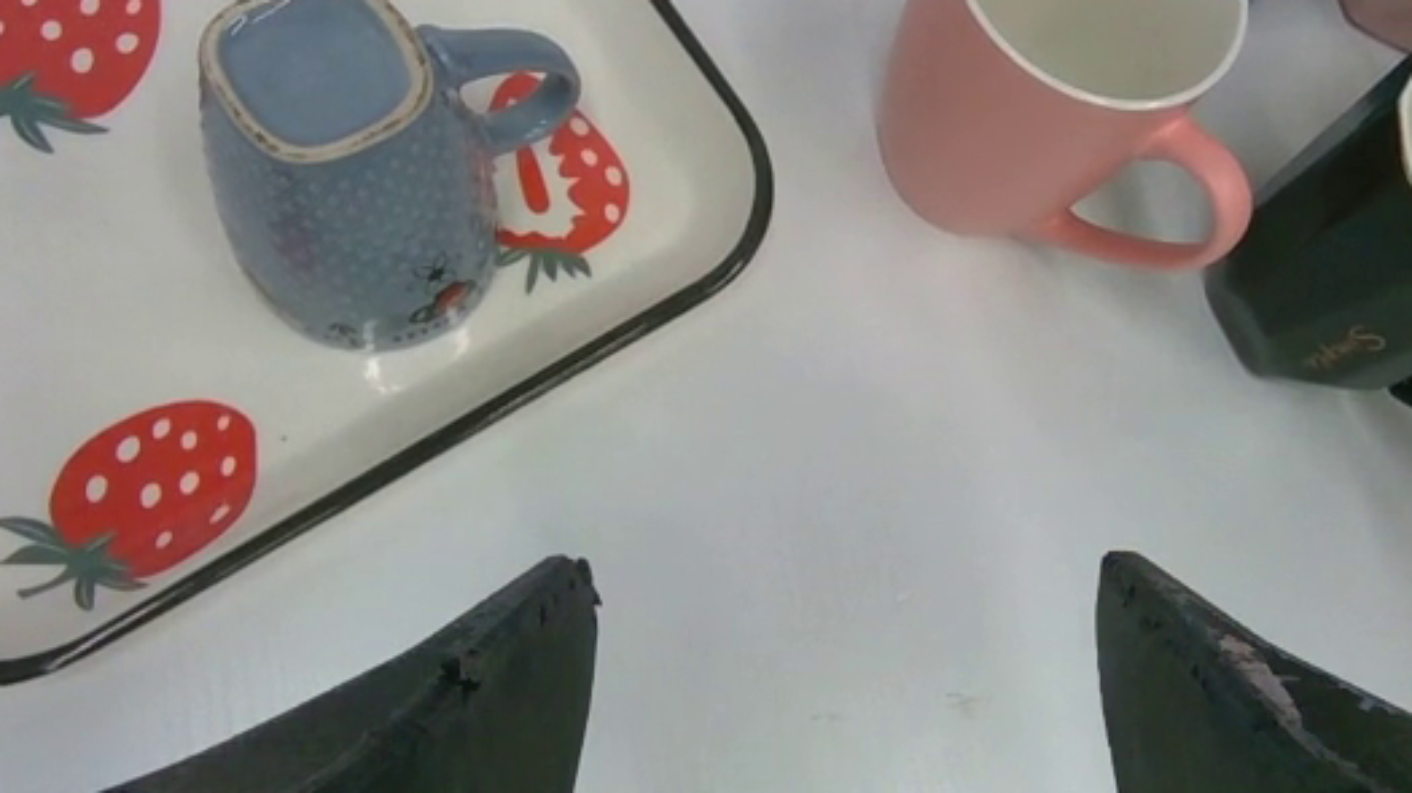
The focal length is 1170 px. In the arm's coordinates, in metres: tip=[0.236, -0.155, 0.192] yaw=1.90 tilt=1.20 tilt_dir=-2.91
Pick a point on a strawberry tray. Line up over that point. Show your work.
Strawberry tray: pixel (28, 423)
Where the gripper would land: (691, 701)
Offset right in the image: about -0.171 m
Offset up in the image: about 0.066 m
Image right, in the arm's axes = (cos(yaw), sin(yaw)) = (cos(1.90), sin(1.90)) = (-0.323, 0.946)
Image up, in the arm's axes = (-sin(yaw), cos(yaw)) = (-0.946, -0.323)
Move = offset right * image right + offset up * image up = -0.171 * (-0.323, 0.946) + 0.066 * (-0.946, -0.323) = (-0.007, -0.183) m
Goal = tip + move = (0.236, -0.155) + (-0.007, -0.183) = (0.229, -0.338) m
Distance to move = sqrt((-0.007)^2 + (-0.183)^2) = 0.183 m
Already lined up (within 0.02 m)? 0.183 >= 0.02, so no
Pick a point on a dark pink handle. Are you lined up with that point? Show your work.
Dark pink handle: pixel (1184, 141)
Where the gripper would land: (691, 701)
Offset right in the image: about 0.112 m
Offset up in the image: about 0.135 m
Image right, in the arm's axes = (cos(yaw), sin(yaw)) = (cos(1.90), sin(1.90)) = (-0.323, 0.946)
Image up, in the arm's axes = (-sin(yaw), cos(yaw)) = (-0.946, -0.323)
Move = offset right * image right + offset up * image up = 0.112 * (-0.323, 0.946) + 0.135 * (-0.946, -0.323) = (-0.164, 0.062) m
Goal = tip + move = (0.236, -0.155) + (-0.164, 0.062) = (0.072, -0.093) m
Distance to move = sqrt((-0.164)^2 + 0.062^2) = 0.175 m
Lined up (within 0.02 m)? 0.175 >= 0.02, so no
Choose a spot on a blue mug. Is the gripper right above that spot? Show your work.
Blue mug: pixel (350, 151)
Where the gripper would land: (691, 701)
Offset right in the image: about -0.085 m
Offset up in the image: about 0.104 m
Image right, in the arm's axes = (cos(yaw), sin(yaw)) = (cos(1.90), sin(1.90)) = (-0.323, 0.946)
Image up, in the arm's axes = (-sin(yaw), cos(yaw)) = (-0.946, -0.323)
Move = offset right * image right + offset up * image up = -0.085 * (-0.323, 0.946) + 0.104 * (-0.946, -0.323) = (-0.071, -0.114) m
Goal = tip + move = (0.236, -0.155) + (-0.071, -0.114) = (0.165, -0.269) m
Distance to move = sqrt((-0.071)^2 + (-0.114)^2) = 0.134 m
Lined up (within 0.02 m)? 0.134 >= 0.02, so no
